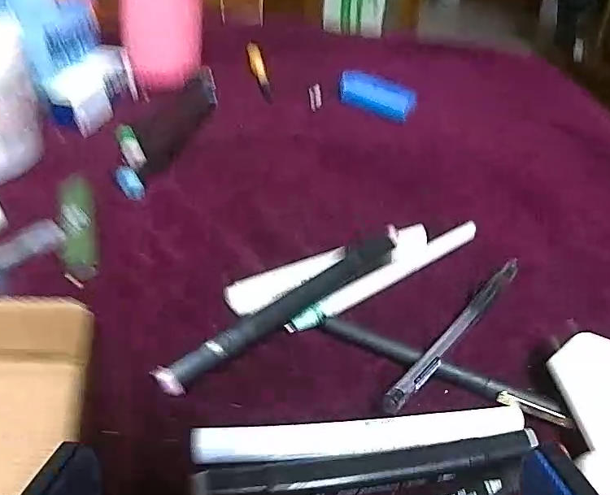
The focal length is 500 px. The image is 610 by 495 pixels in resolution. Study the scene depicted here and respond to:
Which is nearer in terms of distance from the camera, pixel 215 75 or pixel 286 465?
pixel 286 465

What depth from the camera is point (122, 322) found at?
0.774ft

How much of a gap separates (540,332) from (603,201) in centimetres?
18.9

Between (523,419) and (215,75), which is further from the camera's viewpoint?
(215,75)

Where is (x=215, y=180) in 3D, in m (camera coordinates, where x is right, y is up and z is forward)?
(-0.061, 0.046, 0.335)

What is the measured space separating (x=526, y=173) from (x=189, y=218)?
10.71 inches

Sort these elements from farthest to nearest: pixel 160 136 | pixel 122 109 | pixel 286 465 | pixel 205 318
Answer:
1. pixel 122 109
2. pixel 160 136
3. pixel 205 318
4. pixel 286 465

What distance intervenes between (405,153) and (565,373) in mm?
230

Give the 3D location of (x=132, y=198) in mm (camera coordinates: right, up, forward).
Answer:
(-112, 33, 312)

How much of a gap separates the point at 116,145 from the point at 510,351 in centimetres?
30.9

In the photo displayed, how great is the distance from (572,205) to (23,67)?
434 millimetres

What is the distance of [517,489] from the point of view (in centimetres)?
17.8

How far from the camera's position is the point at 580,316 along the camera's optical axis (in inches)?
10.43

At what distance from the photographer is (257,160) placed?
0.357m

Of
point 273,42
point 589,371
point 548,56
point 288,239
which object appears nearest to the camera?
point 589,371

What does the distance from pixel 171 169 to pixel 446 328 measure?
0.217 m

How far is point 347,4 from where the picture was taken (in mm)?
1259

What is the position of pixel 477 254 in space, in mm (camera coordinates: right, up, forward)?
(107, -3, 299)

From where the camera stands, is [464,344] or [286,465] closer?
[286,465]

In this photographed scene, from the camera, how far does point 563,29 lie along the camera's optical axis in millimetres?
2766

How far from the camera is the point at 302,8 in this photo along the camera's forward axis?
1124 millimetres

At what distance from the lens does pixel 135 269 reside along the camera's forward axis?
0.265 m

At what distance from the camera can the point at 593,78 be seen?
2522 mm
